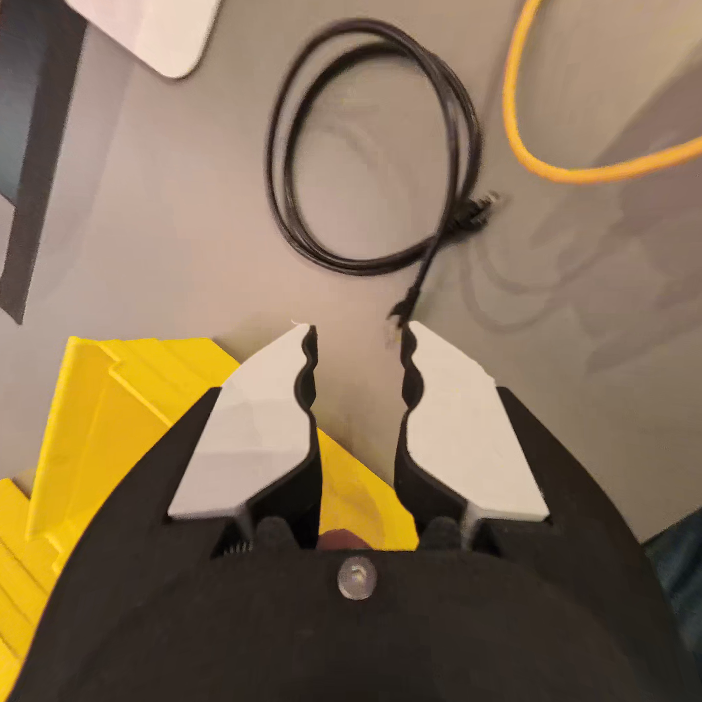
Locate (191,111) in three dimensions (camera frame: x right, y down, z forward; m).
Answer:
(-0.126, -0.190, 0.263)

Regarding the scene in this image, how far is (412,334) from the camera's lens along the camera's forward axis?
11.6cm

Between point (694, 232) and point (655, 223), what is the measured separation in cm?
1.8

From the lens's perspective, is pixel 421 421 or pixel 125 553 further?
pixel 421 421

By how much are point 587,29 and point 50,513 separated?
0.494m

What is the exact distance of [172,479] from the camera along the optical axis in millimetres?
68

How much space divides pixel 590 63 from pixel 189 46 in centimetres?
27.1

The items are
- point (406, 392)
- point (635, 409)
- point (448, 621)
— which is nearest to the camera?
point (448, 621)

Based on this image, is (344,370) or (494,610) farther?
(344,370)

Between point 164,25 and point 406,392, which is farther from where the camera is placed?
point 164,25

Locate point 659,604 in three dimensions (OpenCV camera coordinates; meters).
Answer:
(0.047, 0.039, 0.048)

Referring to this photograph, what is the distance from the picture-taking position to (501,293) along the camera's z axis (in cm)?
20.3

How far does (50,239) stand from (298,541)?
1.317ft

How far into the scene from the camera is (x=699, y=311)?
168mm

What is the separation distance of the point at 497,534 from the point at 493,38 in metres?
0.250

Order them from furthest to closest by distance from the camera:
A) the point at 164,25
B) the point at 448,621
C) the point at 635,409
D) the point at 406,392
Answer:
the point at 164,25 → the point at 635,409 → the point at 406,392 → the point at 448,621

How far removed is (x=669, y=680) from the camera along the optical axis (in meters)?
0.041

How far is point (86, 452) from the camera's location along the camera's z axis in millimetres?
266

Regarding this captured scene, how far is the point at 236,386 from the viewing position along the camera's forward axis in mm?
93

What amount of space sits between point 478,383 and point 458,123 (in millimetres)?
183

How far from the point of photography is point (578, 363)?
194mm

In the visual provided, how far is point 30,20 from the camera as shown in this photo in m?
0.307

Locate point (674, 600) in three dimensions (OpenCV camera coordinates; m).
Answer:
(0.208, 0.160, 0.200)
